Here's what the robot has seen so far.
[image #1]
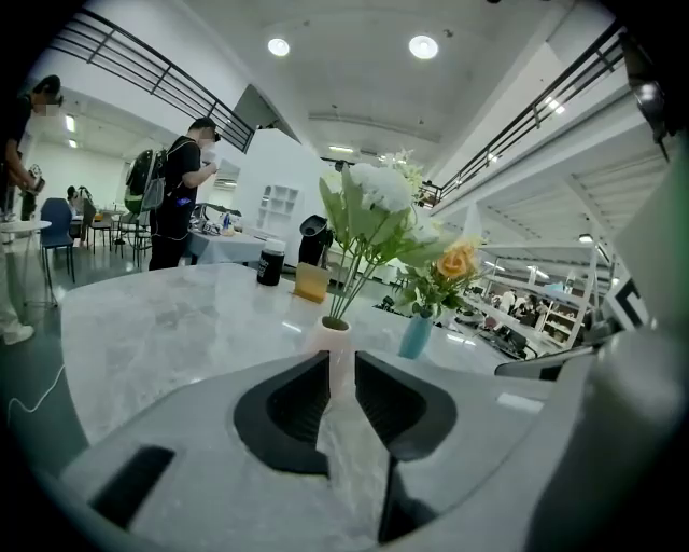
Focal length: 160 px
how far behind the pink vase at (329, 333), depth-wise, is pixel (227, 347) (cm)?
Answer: 7.0 cm.
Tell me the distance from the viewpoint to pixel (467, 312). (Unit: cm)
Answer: 225.9 cm.
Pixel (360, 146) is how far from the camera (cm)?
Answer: 537.1 cm.
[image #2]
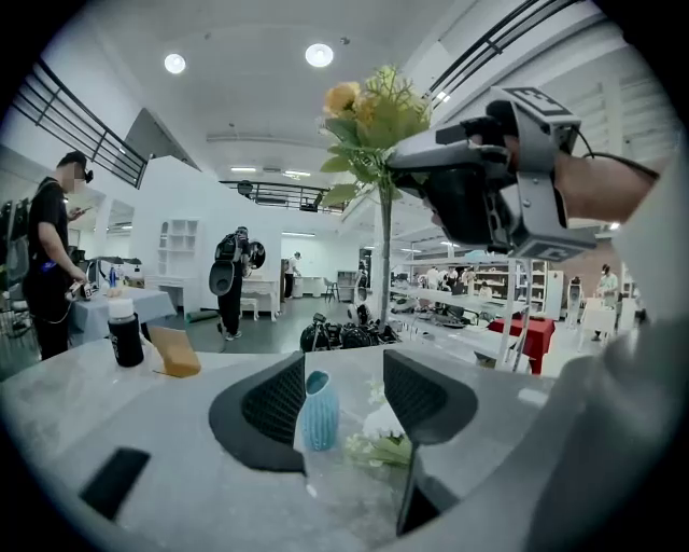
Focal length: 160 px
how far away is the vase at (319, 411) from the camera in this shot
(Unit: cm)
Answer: 15.7 cm.
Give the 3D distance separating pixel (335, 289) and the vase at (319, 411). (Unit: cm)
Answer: 506.4 cm.
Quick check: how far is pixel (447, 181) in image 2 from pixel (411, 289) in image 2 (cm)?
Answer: 245.3 cm.
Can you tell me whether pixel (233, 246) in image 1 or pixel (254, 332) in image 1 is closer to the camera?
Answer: Pixel (254, 332) in image 1.
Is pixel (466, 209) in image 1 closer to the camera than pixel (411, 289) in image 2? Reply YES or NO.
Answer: NO.
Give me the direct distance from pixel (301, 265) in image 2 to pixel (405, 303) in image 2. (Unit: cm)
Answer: 359.1 cm.
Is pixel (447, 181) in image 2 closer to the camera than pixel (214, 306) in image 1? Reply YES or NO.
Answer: YES.
